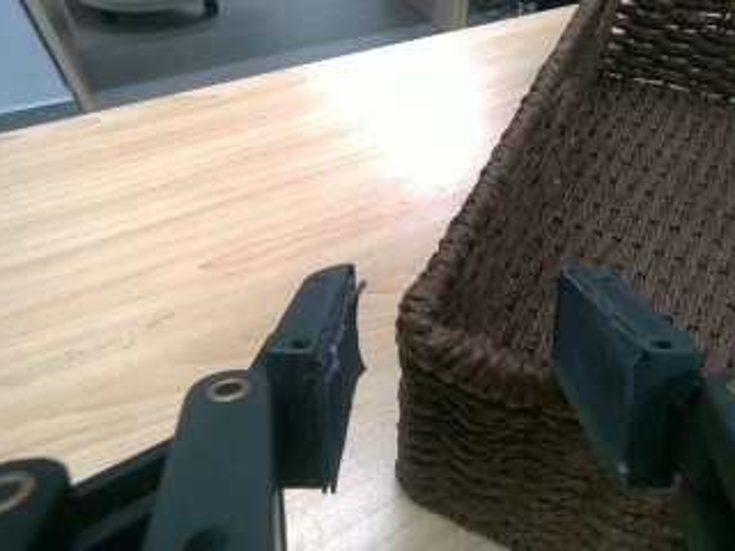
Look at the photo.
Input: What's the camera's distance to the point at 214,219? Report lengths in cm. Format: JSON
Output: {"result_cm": 30.9}
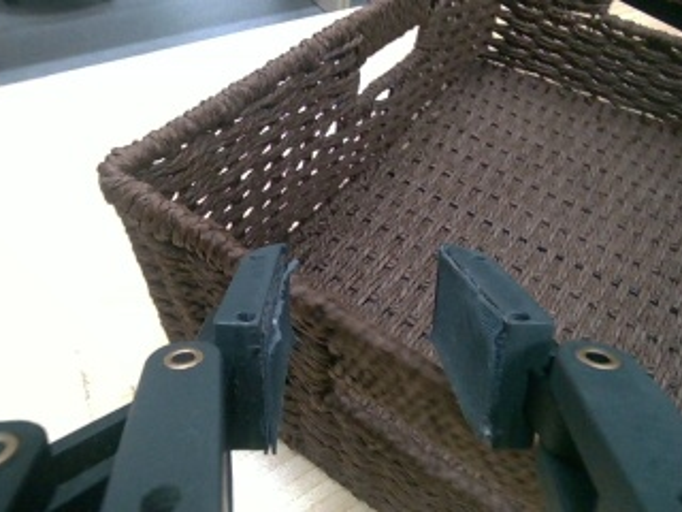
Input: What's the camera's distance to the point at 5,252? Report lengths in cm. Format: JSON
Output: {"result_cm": 26.1}
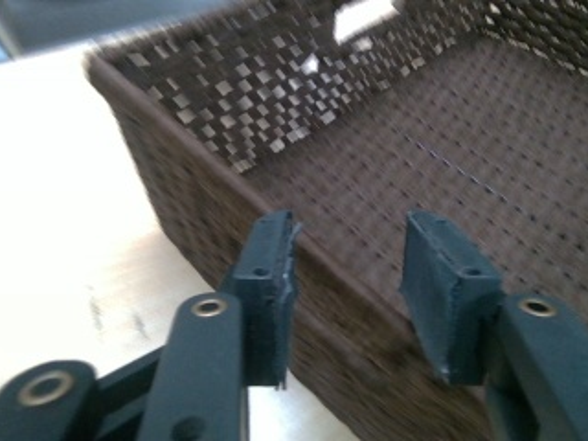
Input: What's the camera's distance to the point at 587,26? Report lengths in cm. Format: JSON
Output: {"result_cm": 33.4}
